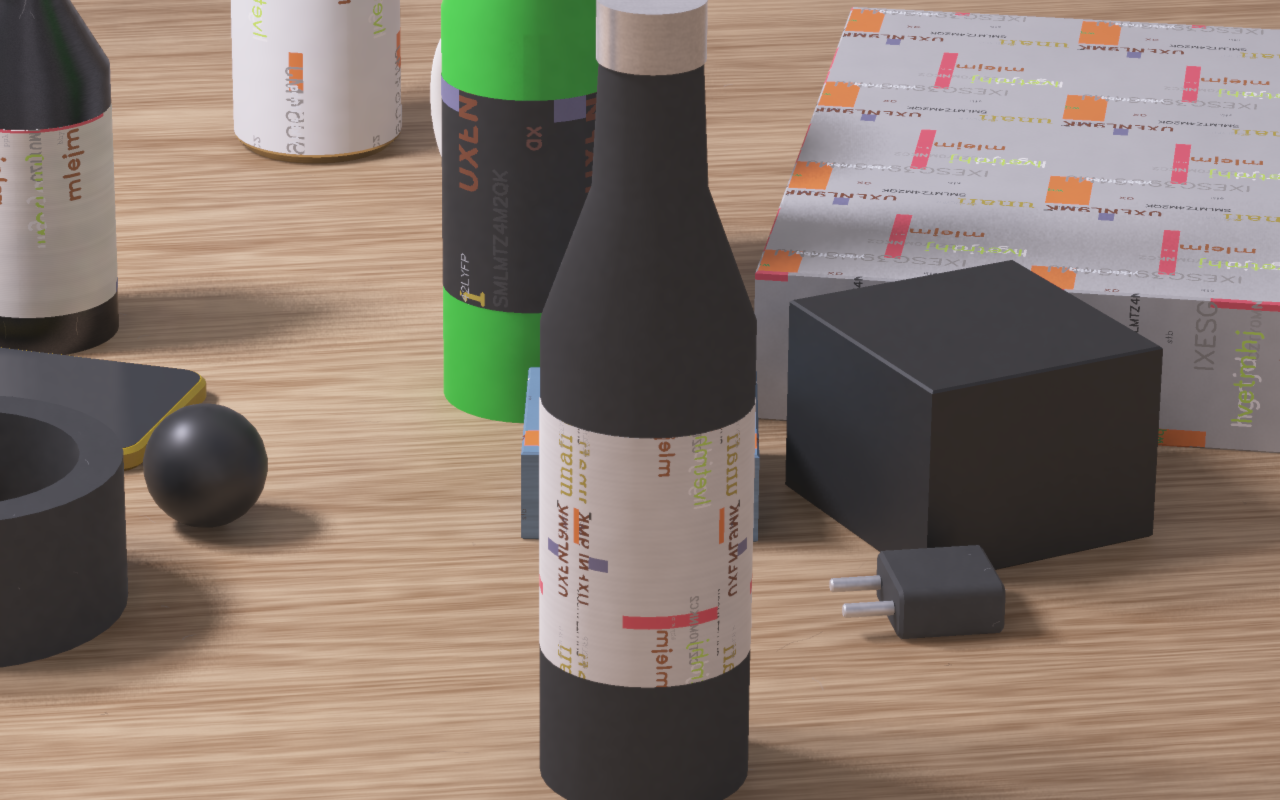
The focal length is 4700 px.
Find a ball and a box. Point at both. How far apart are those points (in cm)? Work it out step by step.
Ball: pixel (205, 465), depth ≈ 148.3 cm
Box: pixel (973, 415), depth ≈ 145.6 cm
Difference across the image ≈ 24.1 cm
Depth difference = 148.3 − 145.6 = 2.7 cm
Straight-line distance = √(difference across the image² + depth difference²) = √(24.1² + 2.7²) = 24.3 cm
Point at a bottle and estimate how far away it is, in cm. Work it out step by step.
Location: (647, 444)
Edges: (540, 399), (755, 400)
Apparent size = √((755 − 540)² + (400 − 399)²) = 215 px
Real size ≈ 5.9 cm
Depth = focal length × real size ÷ apparent size = 4700 × 5.9 ÷ 215 = 129.0 cm
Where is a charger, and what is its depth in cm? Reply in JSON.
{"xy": [931, 592], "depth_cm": 142.7}
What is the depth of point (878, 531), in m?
1.491
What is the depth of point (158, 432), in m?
1.494
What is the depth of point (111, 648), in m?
1.422
